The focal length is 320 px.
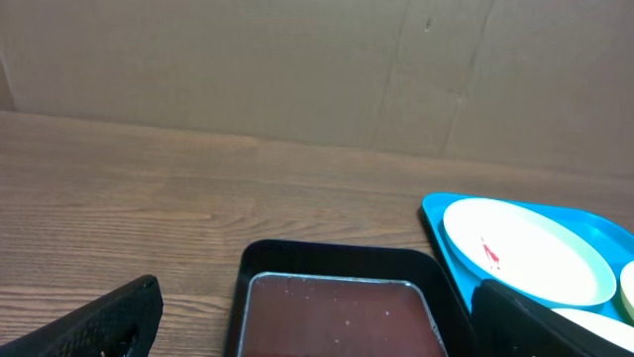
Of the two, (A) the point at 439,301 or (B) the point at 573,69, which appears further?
(B) the point at 573,69

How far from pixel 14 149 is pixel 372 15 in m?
0.570

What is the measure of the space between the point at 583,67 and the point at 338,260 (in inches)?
23.85

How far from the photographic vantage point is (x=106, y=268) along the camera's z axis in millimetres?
301

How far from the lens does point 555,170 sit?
681 millimetres

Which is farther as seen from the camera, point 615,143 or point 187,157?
point 615,143

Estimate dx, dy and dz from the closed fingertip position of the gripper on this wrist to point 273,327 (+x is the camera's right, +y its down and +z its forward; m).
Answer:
(-0.037, 0.090, 0.174)

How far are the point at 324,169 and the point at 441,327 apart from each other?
1.013 ft

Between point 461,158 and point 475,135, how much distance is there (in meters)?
0.052

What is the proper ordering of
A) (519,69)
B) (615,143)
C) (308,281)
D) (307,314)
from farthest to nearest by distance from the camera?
(615,143) > (519,69) > (308,281) > (307,314)

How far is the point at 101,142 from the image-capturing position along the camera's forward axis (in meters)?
0.506

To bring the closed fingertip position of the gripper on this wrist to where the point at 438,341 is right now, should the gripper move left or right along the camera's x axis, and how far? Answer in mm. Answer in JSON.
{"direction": "right", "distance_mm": 106}

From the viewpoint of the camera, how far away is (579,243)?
413 mm

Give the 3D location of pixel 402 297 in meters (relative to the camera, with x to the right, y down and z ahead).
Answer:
(0.083, 0.116, 0.318)

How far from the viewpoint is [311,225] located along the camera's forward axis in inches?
15.88

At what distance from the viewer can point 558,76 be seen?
1.923ft

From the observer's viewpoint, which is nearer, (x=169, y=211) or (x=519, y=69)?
(x=169, y=211)

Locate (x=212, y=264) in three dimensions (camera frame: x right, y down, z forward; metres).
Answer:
(-0.108, 0.086, 0.325)

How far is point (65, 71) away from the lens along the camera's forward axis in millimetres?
528

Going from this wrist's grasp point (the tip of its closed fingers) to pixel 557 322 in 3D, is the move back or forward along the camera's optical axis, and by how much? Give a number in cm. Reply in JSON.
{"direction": "back", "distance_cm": 2.8}

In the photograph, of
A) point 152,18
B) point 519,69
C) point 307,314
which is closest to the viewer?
point 307,314

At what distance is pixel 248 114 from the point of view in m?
0.584

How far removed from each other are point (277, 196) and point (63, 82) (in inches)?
16.75

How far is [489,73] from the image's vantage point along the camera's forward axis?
57.7cm

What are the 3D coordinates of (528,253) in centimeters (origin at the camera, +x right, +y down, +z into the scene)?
(26.7, 9.4, 40.6)

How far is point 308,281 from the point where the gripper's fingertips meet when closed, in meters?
0.233

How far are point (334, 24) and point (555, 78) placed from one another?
0.422m
